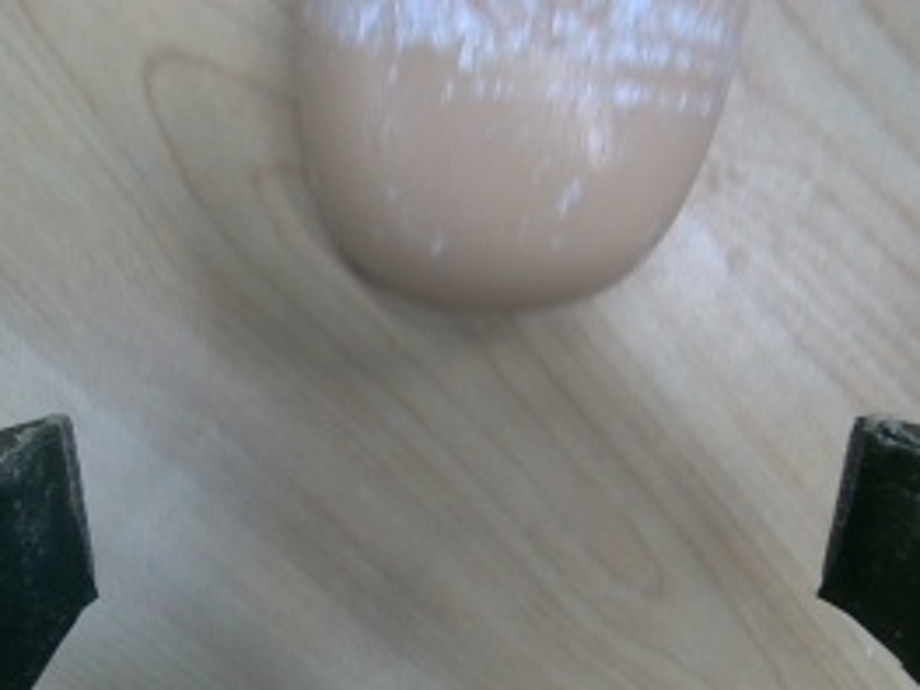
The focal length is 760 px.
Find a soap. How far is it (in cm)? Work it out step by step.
Location: (515, 148)
Opposite edges: (306, 154), (704, 154)
Size in the image = 704 - 306 = 398 px
Actual size ~ 5.1 cm
Depth = focal length * actual size / size in the image = 760 * 5.1 / 398 = 9.7 cm
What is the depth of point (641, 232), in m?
0.099
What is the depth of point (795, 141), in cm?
11.5
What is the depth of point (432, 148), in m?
0.091
